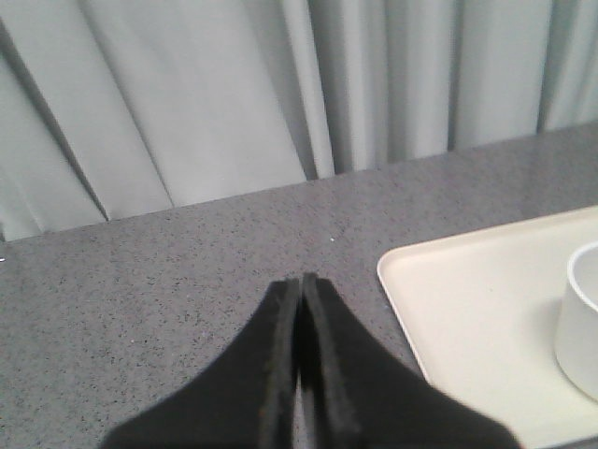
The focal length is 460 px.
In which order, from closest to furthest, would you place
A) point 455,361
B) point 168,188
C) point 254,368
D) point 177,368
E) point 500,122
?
point 254,368 < point 455,361 < point 177,368 < point 168,188 < point 500,122

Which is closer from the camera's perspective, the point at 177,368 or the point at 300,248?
the point at 177,368

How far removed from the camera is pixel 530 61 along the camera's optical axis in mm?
623

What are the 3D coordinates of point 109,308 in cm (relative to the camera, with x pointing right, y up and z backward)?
(-20.2, -11.1, -49.1)

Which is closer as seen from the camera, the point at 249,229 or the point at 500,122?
the point at 249,229

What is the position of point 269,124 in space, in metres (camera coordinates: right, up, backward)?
(-0.040, 0.103, -0.602)

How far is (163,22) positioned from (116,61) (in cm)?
7.2

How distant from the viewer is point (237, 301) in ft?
1.56

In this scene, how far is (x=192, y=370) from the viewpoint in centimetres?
41.1

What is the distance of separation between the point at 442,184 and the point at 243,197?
0.27 meters

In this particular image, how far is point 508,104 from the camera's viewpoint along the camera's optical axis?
659 millimetres

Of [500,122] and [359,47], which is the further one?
[500,122]

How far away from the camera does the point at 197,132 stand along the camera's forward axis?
59.3 cm

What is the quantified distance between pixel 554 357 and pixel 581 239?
6.41 inches

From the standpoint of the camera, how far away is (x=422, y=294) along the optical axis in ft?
1.47

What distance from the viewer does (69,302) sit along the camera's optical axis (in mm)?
506

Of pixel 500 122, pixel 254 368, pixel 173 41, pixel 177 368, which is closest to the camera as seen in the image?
pixel 254 368

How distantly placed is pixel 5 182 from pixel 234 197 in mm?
284

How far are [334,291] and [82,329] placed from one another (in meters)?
0.44

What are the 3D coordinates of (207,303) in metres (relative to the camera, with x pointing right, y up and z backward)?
(-0.096, -0.104, -0.479)

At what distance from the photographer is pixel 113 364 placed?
0.43 meters

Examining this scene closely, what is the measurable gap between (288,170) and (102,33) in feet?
0.92

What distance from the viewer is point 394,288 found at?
0.46 m
